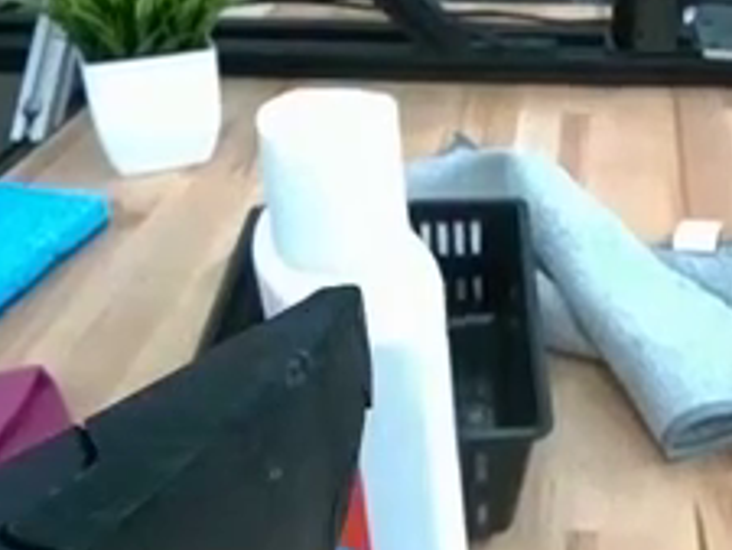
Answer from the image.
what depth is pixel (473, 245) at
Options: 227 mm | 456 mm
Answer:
456 mm
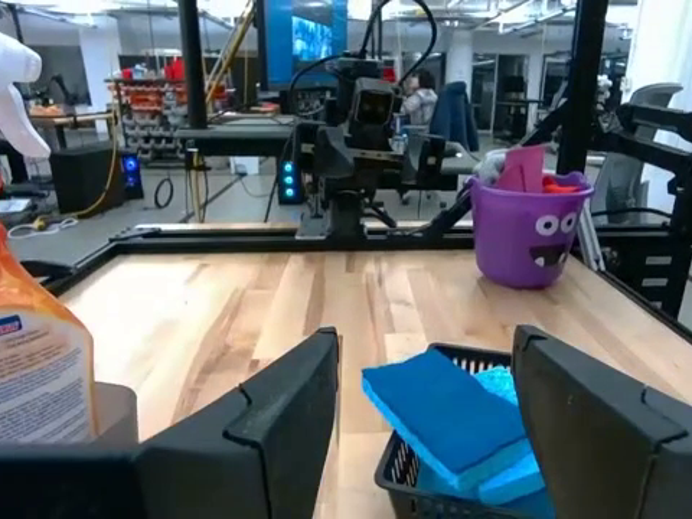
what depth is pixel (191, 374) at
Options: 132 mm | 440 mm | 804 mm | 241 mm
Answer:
440 mm
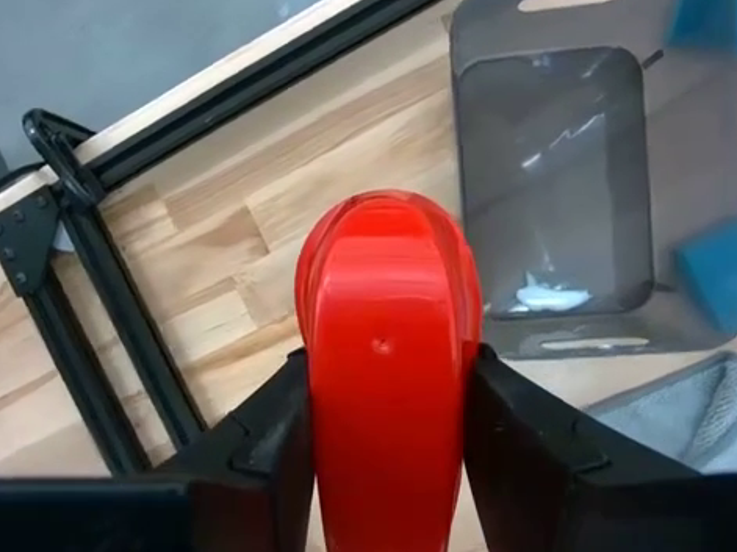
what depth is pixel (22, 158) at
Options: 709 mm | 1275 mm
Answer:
1275 mm
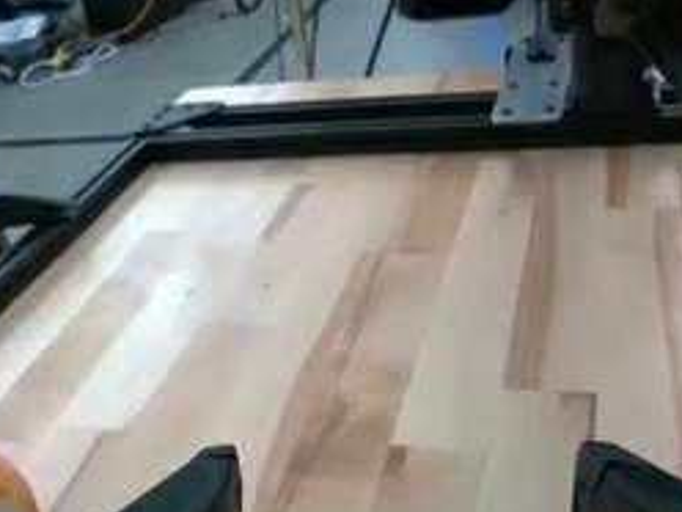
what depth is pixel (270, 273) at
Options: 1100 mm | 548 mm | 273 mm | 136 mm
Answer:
548 mm
